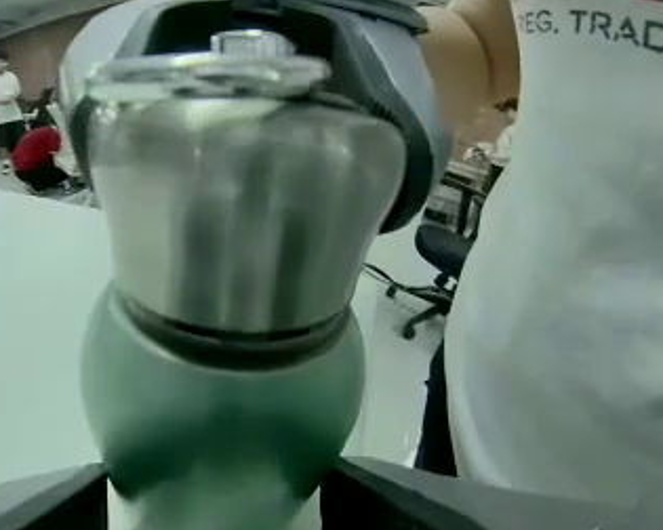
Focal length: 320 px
Operator: Does point (198, 371) lie farther from the camera than point (93, 274)?
Robot: Nope.
Operator: i need the depth for the pale green shoulder @ (219, 409)
(in centimetres) Roughly is fine. Leave out the unit.
Robot: 5
Operator: Camera distance of point (144, 417) (centimetres)? Roughly is fine. Leave out the unit.
Robot: 5
Operator: Guess how far point (266, 446) is from the lens. (in centimetres) Roughly is fine. Leave out the unit.
Robot: 6
Operator: I'm checking: point (154, 457) further than 10 centimetres from the camera?
Robot: Nope.
Operator: Find the depth of point (45, 230). (in centimetres) Roughly is fine. Leave out the unit.
Robot: 25
